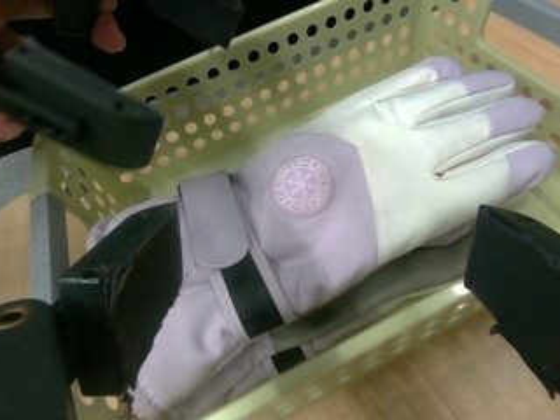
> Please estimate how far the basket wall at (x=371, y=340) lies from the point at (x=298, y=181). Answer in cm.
8.2cm
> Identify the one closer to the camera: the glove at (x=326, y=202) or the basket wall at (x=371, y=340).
The basket wall
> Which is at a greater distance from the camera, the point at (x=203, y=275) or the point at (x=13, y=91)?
The point at (x=203, y=275)
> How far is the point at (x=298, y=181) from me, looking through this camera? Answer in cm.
17.9cm
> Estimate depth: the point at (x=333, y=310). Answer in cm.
18.7cm
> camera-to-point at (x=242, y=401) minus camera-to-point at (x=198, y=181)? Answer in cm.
-7.6cm
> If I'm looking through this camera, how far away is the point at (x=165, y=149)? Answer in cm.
28.2cm
